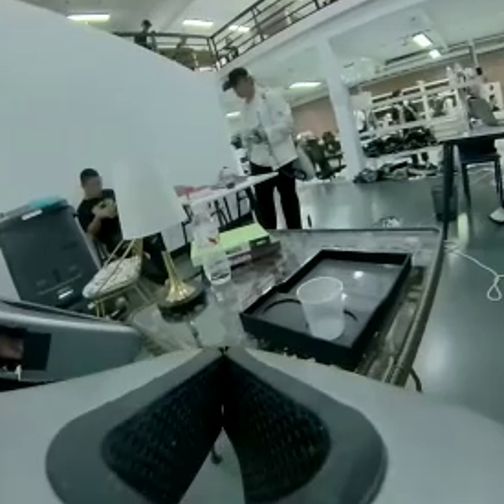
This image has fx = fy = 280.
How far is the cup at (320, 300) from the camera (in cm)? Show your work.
Physical size ≈ 9.2 cm
Edge pixels: (320, 277), (320, 338)
Size in the image = 338 − 277 = 61 px
Distance from the camera = focal length × physical size ÷ size in the image = 280 × 9.2 ÷ 61 = 42.2 cm
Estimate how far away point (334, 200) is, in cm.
339.9
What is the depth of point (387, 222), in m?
2.252
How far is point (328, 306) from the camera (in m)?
0.365
